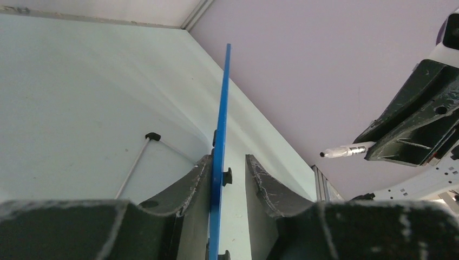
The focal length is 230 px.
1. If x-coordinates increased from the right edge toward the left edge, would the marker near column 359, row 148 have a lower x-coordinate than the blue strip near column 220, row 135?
yes
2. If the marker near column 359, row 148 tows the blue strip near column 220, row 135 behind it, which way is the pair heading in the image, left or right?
right
